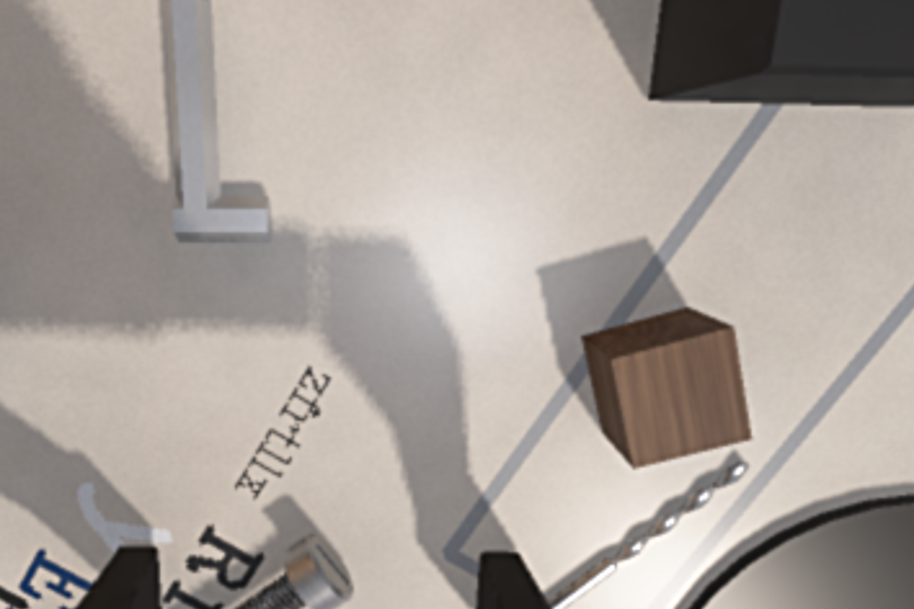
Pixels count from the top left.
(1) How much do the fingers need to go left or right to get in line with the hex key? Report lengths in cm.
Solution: left: 2.0 cm
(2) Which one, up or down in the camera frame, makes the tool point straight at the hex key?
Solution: up
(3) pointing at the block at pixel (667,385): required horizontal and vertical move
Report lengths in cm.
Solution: right: 5.9 cm, up: 4.7 cm
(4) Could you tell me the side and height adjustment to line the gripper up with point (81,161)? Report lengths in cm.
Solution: left: 4.3 cm, up: 8.3 cm
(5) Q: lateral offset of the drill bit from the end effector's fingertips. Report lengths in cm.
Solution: right: 6.5 cm
